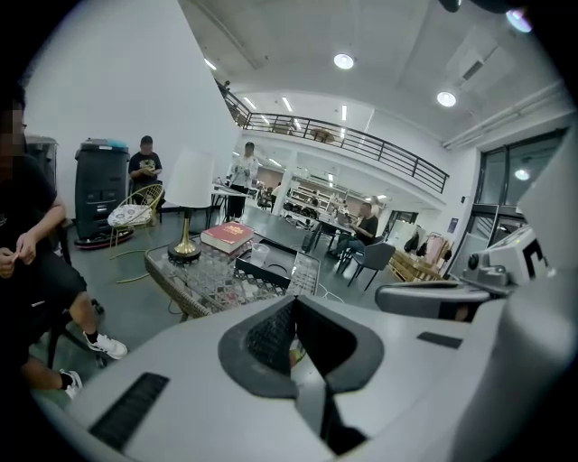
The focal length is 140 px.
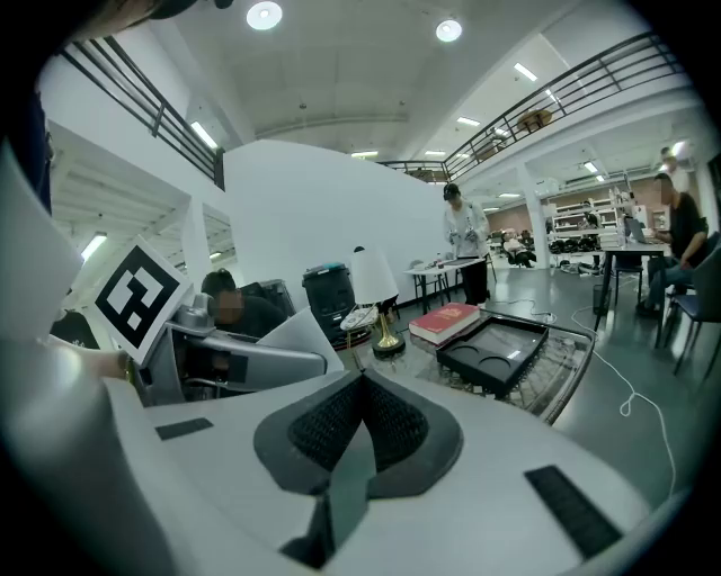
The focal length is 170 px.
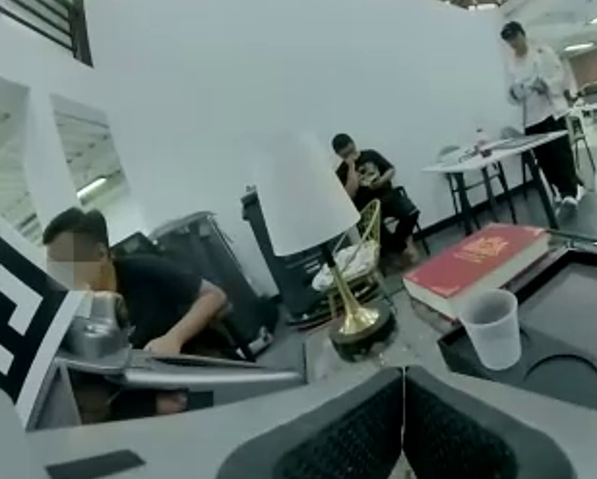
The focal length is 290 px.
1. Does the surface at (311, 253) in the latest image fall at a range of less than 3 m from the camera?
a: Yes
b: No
a: Yes
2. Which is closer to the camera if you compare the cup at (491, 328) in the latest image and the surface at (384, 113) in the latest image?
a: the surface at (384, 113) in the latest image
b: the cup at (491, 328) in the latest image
b: the cup at (491, 328) in the latest image
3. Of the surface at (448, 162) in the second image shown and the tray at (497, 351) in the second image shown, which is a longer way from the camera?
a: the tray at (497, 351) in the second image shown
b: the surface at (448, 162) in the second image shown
b: the surface at (448, 162) in the second image shown
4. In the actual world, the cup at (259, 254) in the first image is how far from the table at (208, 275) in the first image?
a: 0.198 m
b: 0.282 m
a: 0.198 m
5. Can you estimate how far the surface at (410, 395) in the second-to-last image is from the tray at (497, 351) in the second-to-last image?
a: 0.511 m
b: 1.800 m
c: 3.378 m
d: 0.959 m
a: 0.511 m
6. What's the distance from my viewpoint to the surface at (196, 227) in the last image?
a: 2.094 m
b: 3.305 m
a: 2.094 m
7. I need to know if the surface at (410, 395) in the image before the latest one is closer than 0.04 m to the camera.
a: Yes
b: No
b: No
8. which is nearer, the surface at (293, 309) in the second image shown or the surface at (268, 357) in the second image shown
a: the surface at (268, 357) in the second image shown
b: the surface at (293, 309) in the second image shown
a: the surface at (268, 357) in the second image shown
